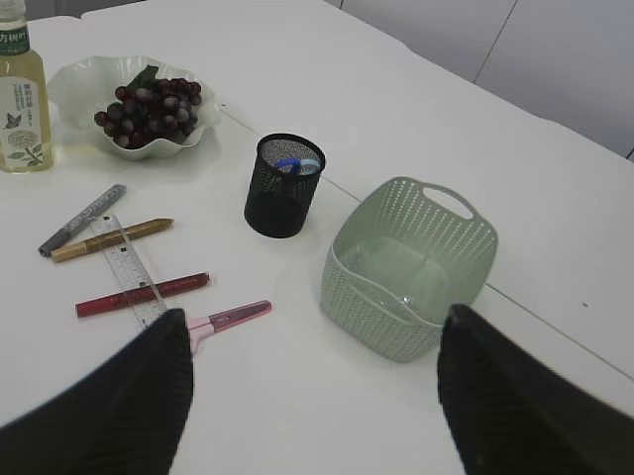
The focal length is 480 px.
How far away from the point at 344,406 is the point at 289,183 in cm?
24.0

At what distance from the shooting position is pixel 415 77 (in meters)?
1.06

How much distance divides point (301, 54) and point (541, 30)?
0.54m

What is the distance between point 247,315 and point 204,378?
81mm

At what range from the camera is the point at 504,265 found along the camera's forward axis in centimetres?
68.4

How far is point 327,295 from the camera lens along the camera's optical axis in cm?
51.4

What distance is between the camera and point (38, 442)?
66 mm

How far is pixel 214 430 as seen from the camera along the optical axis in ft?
1.37

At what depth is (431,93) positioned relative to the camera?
40.42 inches

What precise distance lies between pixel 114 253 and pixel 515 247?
1.789 ft

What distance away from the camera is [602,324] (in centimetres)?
64.9

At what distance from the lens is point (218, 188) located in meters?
0.64

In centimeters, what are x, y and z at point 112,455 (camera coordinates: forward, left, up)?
(7.4, 3.1, -3.6)

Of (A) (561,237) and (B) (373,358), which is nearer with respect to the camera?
(B) (373,358)

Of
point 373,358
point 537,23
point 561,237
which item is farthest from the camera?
point 537,23

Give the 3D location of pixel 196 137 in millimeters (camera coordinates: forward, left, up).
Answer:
(640, 161, 107)

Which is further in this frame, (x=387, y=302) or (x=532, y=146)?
(x=532, y=146)

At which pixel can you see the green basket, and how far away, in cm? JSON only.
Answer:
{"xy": [397, 272], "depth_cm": 61.4}
